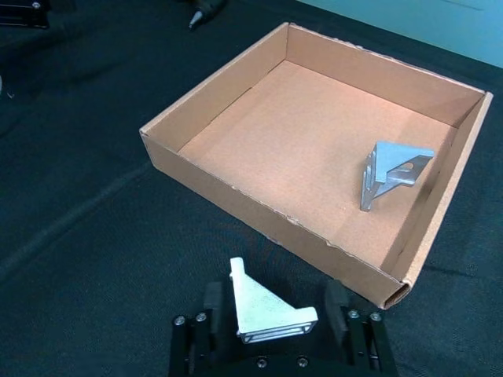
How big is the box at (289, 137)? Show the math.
Physical size ≈ 20.0 cm
Edge pixels: (187, 94), (448, 205)
Apparent size = √((448 − 187)² + (205 − 94)²) = 284 px
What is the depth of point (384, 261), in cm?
20.5
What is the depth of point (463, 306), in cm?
19.1
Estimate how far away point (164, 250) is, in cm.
21.0
